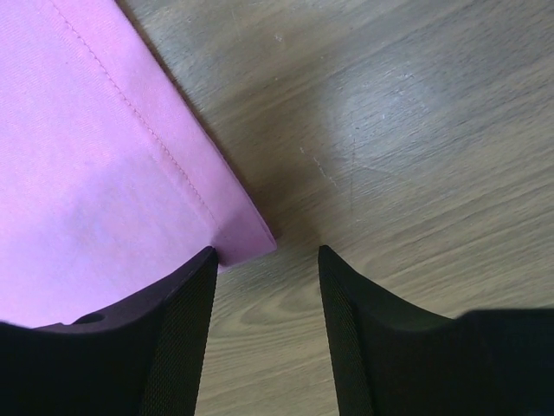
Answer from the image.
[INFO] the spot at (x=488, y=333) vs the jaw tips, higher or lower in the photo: lower
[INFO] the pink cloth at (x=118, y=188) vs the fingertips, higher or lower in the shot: higher
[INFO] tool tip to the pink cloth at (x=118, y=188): 67 millimeters
